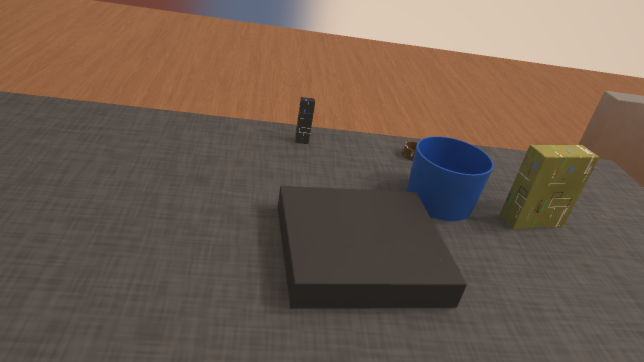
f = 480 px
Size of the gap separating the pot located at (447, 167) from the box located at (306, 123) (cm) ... 16.9
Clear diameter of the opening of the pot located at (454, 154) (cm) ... 9.9
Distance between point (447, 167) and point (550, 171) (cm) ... 14.4
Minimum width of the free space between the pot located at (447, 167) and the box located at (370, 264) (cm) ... 1.4
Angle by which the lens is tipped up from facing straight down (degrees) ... 58
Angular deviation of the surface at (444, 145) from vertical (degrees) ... 2
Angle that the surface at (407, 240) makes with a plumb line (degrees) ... 90
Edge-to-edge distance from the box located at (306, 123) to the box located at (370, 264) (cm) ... 17.6
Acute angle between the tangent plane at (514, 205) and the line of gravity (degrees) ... 0
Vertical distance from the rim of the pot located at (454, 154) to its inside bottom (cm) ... 7.2
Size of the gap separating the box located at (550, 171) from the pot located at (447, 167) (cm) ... 3.4
